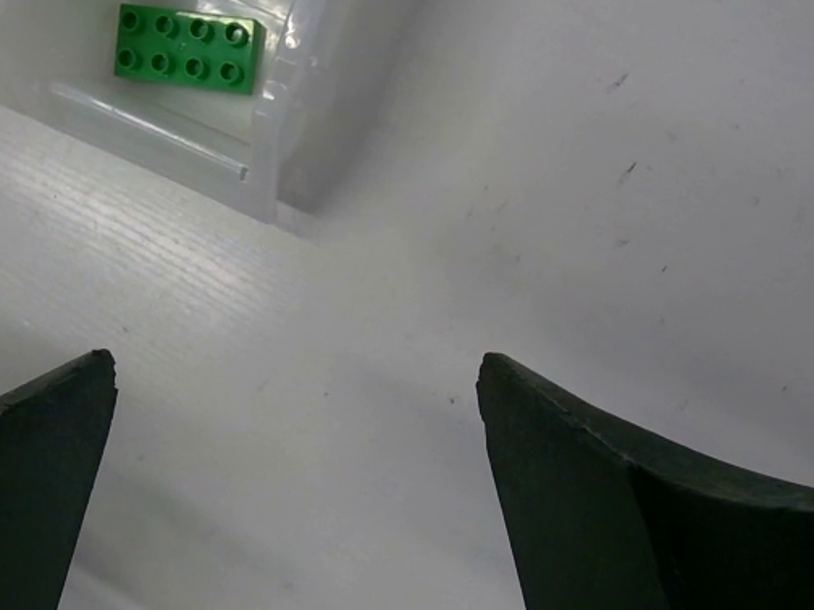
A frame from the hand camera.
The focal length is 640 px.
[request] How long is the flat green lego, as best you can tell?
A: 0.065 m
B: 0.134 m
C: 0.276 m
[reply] A: 0.065 m
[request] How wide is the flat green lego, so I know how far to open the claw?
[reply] 0.030 m.
